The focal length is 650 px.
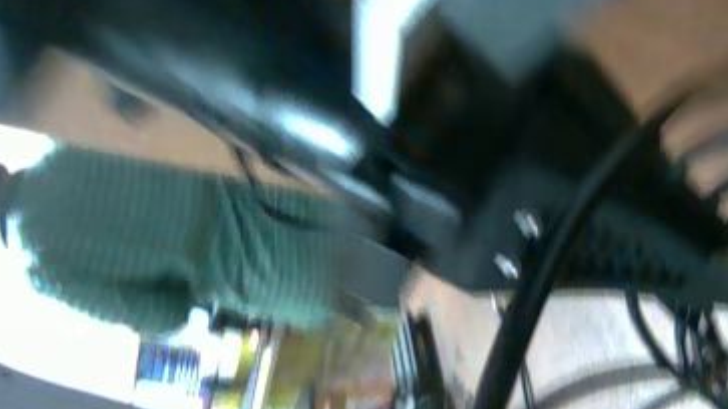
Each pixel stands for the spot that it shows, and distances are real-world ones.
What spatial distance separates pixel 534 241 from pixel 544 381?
25.6cm

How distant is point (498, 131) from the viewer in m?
0.128

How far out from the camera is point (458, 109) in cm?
13.1

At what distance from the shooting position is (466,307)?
515 mm

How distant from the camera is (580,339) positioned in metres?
0.336

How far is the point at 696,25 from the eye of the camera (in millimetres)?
278

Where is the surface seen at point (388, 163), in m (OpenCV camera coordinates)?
(0.006, -0.009, 0.137)

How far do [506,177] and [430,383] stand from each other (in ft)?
1.414

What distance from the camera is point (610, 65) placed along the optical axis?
1.150 feet

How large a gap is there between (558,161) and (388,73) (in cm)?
3.9

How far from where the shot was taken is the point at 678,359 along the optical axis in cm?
25.5

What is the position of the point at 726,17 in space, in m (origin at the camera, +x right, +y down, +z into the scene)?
(0.156, -0.081, 0.257)

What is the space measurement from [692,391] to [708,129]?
0.110m

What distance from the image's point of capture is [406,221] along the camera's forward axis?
14.5 centimetres

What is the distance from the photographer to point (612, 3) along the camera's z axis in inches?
14.14

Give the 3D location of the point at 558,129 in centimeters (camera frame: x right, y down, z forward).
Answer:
(4.0, -1.6, 13.0)
